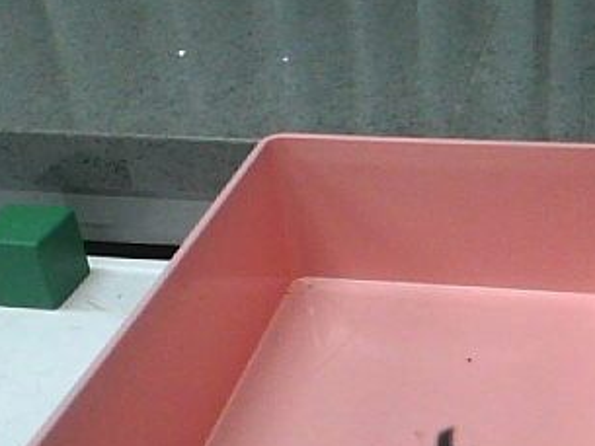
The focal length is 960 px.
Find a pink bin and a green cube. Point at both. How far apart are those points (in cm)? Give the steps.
Pink bin: at (371, 295), depth ≈ 61.2 cm
Green cube: at (30, 256), depth ≈ 59.9 cm
Gap in the image plane ≈ 21.2 cm
Depth gap = 61.2 - 59.9 = 1.3 cm
Total distance = √(gap in the image plane² + depth gap²) = √(21.2² + 1.3²) = 21.2 cm
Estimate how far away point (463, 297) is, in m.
0.608
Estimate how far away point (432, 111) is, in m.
0.641
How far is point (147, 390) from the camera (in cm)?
43.2
